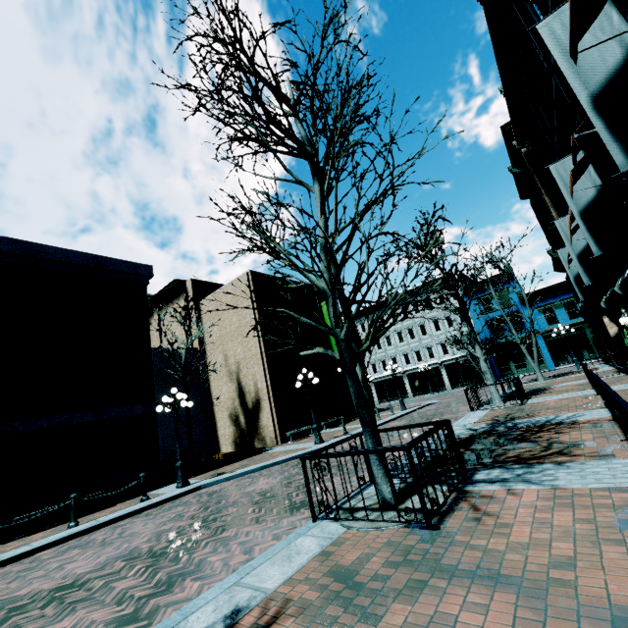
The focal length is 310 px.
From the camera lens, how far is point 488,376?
567 inches

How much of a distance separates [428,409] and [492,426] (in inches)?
473

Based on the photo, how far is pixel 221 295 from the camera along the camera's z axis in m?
23.9

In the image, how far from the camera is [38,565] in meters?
6.77

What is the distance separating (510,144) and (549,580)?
24160 millimetres

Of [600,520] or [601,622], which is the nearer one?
[601,622]

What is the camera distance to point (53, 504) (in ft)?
34.4

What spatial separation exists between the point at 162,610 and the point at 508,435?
828cm

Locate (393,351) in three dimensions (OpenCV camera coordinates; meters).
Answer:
(10.82, 5.11, 42.50)

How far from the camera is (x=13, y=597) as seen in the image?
537 centimetres

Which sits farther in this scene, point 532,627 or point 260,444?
point 260,444

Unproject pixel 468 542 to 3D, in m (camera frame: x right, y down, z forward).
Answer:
(1.78, 2.63, 3.62)

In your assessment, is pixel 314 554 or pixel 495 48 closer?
pixel 314 554

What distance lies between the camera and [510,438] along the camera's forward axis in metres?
7.91

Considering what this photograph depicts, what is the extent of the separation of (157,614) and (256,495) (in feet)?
16.3

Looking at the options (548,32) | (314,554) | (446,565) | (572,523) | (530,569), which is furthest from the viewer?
(548,32)

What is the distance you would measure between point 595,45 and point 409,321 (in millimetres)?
38532

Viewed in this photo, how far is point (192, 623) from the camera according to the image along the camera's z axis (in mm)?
3209

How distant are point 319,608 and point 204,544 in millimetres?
3713

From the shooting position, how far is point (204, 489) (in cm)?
1116

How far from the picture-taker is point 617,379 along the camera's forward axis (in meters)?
14.1

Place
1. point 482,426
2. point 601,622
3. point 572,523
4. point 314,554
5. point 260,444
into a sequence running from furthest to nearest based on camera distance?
point 260,444 > point 482,426 > point 314,554 > point 572,523 > point 601,622

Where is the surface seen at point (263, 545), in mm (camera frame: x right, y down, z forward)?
(-826, 3777, 5133)
